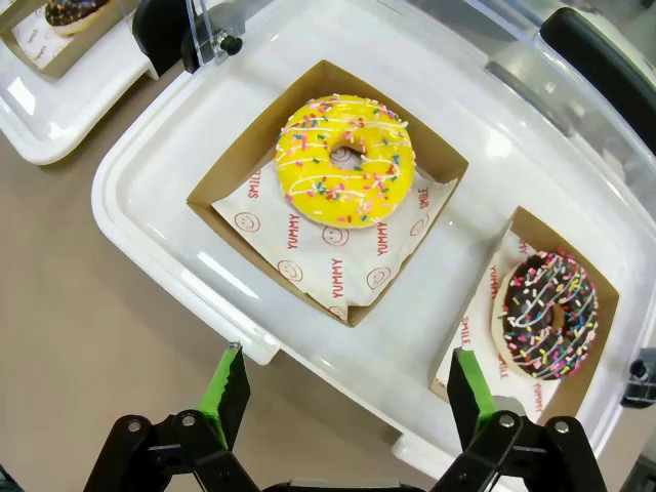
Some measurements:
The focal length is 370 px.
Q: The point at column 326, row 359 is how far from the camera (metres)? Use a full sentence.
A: Relative to the camera, the point at column 326, row 359 sits at a depth of 0.239m.
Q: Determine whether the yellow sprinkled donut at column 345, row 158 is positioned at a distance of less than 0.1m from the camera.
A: no
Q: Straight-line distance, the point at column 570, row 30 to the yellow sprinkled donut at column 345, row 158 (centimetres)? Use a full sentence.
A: A string stretched from the point at column 570, row 30 to the yellow sprinkled donut at column 345, row 158 would measure 18.9cm.
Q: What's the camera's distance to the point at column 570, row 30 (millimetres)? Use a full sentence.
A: The camera is separated from the point at column 570, row 30 by 71mm.
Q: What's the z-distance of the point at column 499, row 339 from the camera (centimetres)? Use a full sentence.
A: The camera sees the point at column 499, row 339 at a depth of 23.7cm.
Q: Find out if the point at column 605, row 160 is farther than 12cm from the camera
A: yes
